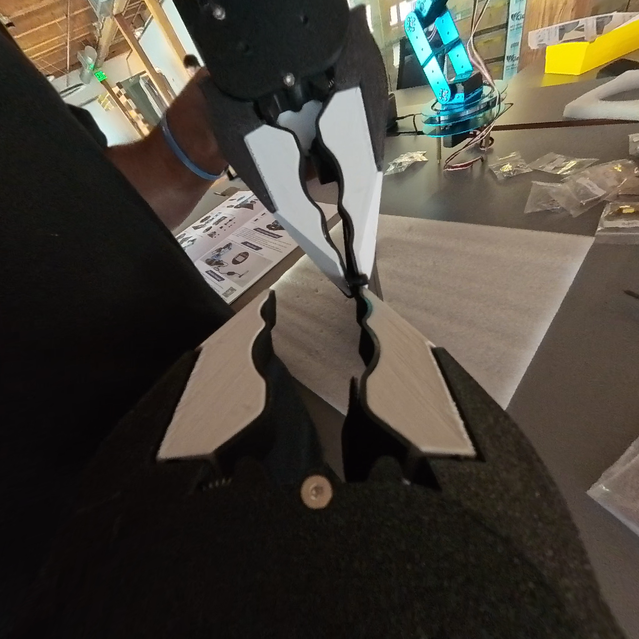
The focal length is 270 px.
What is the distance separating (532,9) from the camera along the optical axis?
1737 mm

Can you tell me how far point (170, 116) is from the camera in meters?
0.215

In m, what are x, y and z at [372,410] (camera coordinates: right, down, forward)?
(0.014, 0.024, 0.071)

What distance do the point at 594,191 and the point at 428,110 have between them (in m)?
0.276

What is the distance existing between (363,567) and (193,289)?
0.235 metres

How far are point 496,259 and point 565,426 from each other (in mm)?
177

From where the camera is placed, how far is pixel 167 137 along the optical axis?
0.734 ft

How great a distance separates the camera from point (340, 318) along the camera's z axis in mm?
314

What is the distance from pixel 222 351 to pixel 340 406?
17.6 cm

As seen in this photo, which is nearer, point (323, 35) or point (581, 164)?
point (323, 35)

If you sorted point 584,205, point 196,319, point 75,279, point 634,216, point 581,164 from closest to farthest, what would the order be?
point 75,279 < point 196,319 < point 634,216 < point 584,205 < point 581,164

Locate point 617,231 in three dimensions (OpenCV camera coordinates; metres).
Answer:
(0.290, -0.084, 0.264)

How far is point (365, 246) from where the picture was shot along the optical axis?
0.497ft

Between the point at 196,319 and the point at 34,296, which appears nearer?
the point at 34,296

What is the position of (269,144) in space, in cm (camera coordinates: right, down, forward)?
(-2.6, -9.1, 14.1)

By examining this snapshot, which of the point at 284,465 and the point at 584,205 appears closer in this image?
the point at 284,465

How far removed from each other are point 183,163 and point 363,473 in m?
0.293

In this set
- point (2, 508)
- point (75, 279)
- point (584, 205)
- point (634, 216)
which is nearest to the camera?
point (2, 508)

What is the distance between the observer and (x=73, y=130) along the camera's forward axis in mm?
179

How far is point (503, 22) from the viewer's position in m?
2.951

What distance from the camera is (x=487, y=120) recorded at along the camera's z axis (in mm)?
405

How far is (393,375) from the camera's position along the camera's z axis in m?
0.082

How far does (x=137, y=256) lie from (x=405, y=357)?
0.664ft
